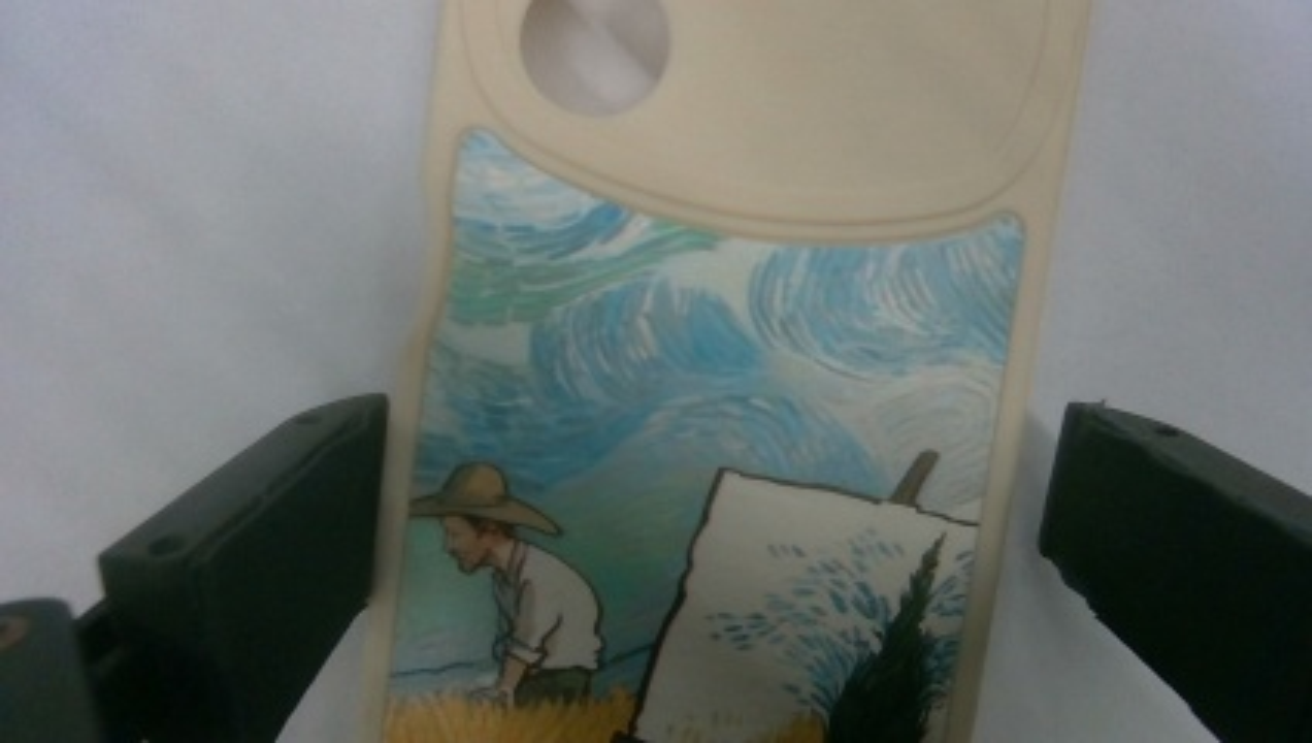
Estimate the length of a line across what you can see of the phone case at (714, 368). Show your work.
Real span ~ 7.1 cm
Edge pixels: (422, 334), (1021, 404)
Span in the image = sqrt((1021 - 422)**2 + (404 - 334)**2) = 603 px
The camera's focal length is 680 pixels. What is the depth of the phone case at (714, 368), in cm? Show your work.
Distance = focal length * real span / span in the image = 680 * 7.1 / 603 = 8.0 cm
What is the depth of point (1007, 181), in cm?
8.6
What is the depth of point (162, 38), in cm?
9.7
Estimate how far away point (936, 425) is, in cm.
8.7
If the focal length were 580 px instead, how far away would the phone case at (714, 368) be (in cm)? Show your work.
Distance = focal length * real span / span in the image = 580 * 7.1 / 603 = 6.8 cm
